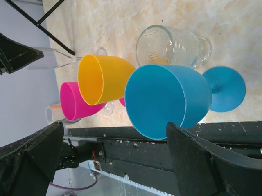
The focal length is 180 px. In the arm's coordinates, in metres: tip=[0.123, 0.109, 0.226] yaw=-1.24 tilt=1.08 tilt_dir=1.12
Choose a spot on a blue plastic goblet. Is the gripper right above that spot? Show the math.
Blue plastic goblet: pixel (167, 99)
Spot straight below the gripper: (225, 96)
Gap right in the image ≈ -0.033 m
Gap up in the image ≈ 0.002 m
Image right, in the arm's axes = (cos(yaw), sin(yaw)) = (cos(-1.24), sin(-1.24)) = (0.325, -0.946)
Image up, in the arm's axes = (-sin(yaw), cos(yaw)) = (0.946, 0.325)
Move = gap right · image right + gap up · image up = -0.033 · (0.325, -0.946) + 0.002 · (0.946, 0.325) = (-0.009, 0.032) m
New position = tip + move = (0.123, 0.109) + (-0.009, 0.032) = (0.114, 0.141) m
Length of the move = √((-0.009)² + 0.032²) = 0.033 m
Lined up (within 0.02 m)? 0.033 ≥ 0.02, so no
